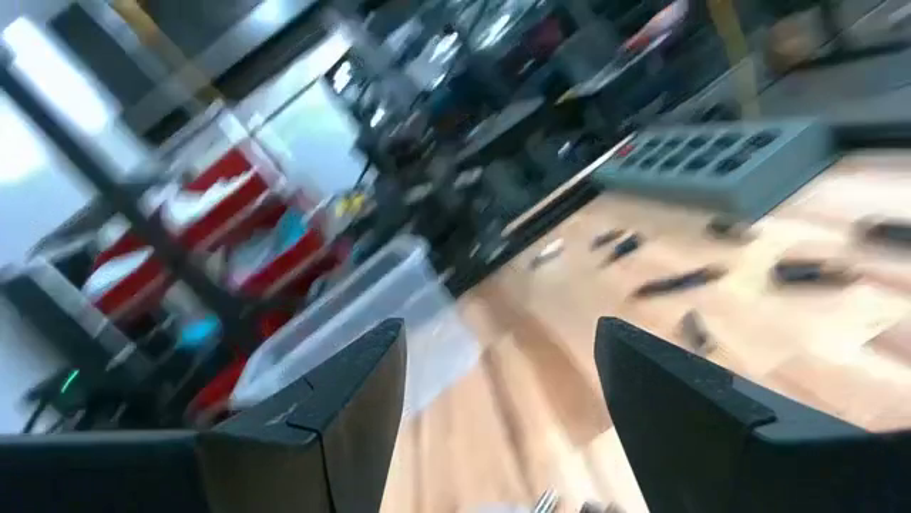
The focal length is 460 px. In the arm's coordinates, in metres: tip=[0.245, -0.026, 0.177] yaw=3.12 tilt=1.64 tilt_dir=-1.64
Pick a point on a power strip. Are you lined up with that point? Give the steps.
Power strip: at (729, 168)
Spot straight below the gripper: below the image
Error right in the image ≈ 0.212 m
Error up in the image ≈ 0.367 m
Image right, in the arm's axes = (cos(yaw), sin(yaw)) = (cos(3.12), sin(3.12)) = (-1.000, 0.022)
Image up, in the arm's axes = (-sin(yaw), cos(yaw)) = (-0.022, -1.000)
Move = error right × image right + error up × image up = 0.212 × (-1.000, 0.022) + 0.367 × (-0.022, -1.000) = (-0.220, -0.362) m
Goal = tip + move = (0.245, -0.026) + (-0.220, -0.362) = (0.025, -0.388) m
Distance to move = √((-0.220)² + (-0.362)²) = 0.424 m
Lined up (within 0.02 m)? 0.424 ≥ 0.02, so no
